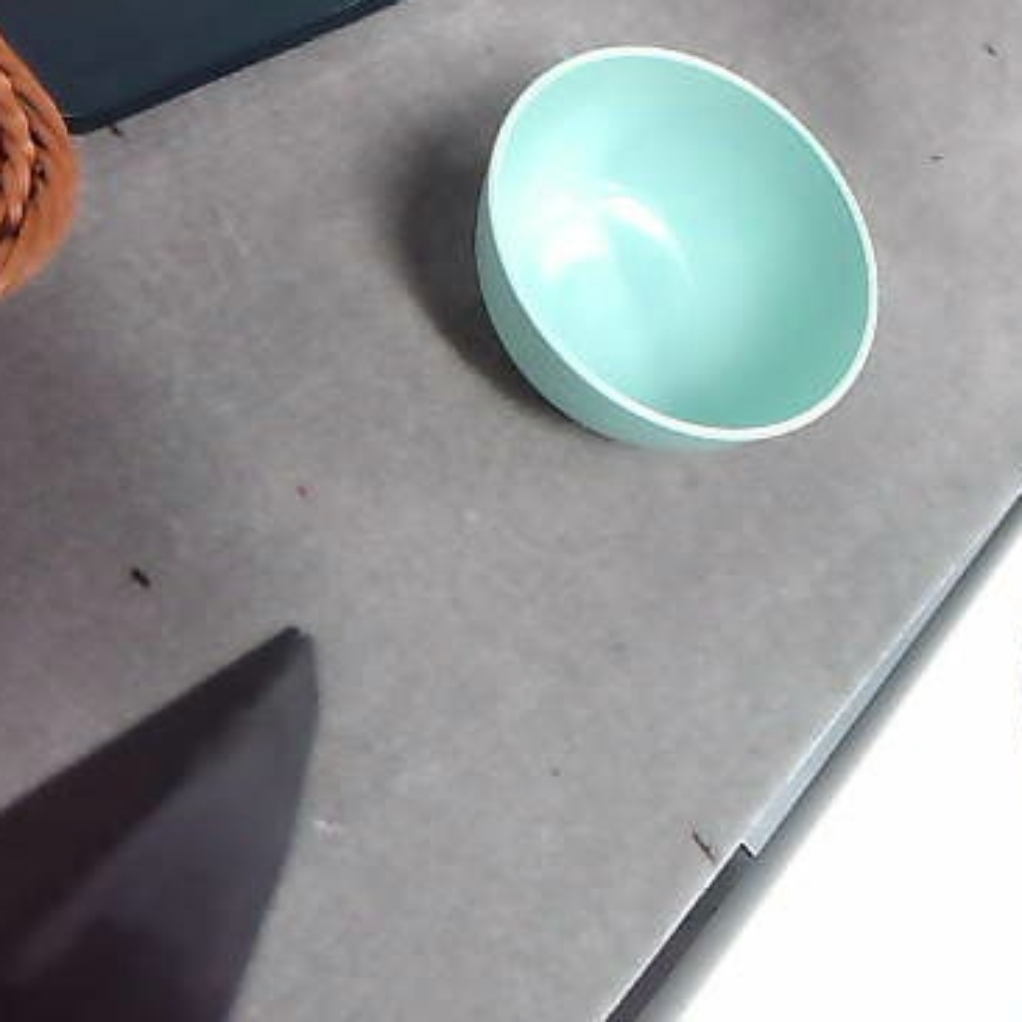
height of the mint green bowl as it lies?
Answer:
5.1cm.
